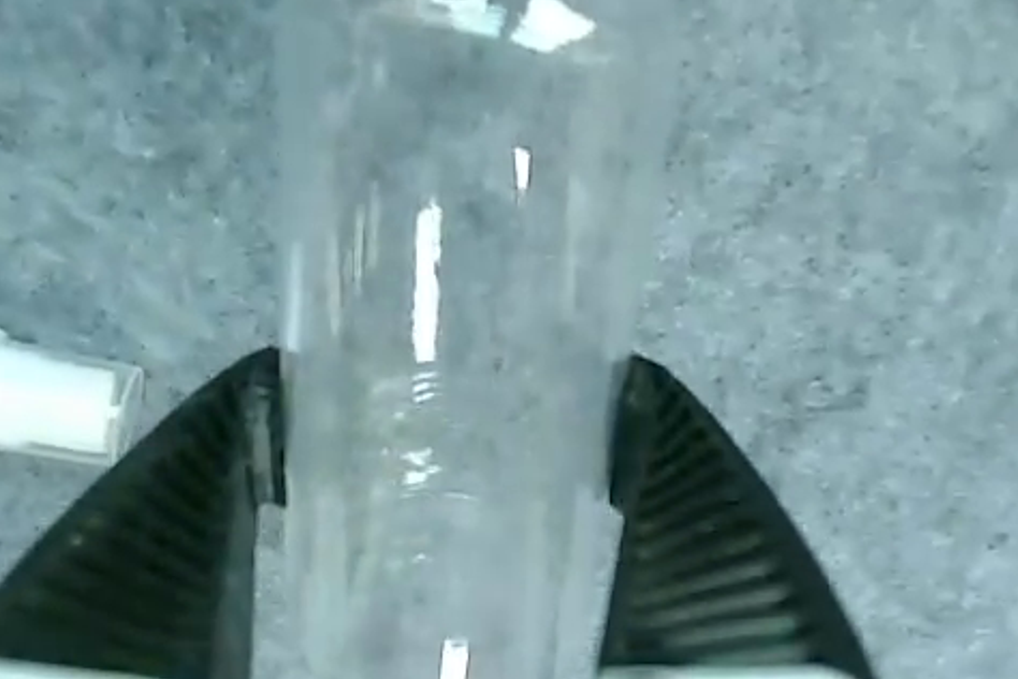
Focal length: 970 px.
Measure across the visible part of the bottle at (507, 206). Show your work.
True size ≈ 6.3 cm
Endpoints: (284, 206), (651, 206)
Size in pixels = 651 − 284 = 367 px
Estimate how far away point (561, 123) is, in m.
0.139
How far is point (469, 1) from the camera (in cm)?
13.5
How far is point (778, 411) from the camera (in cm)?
18.3
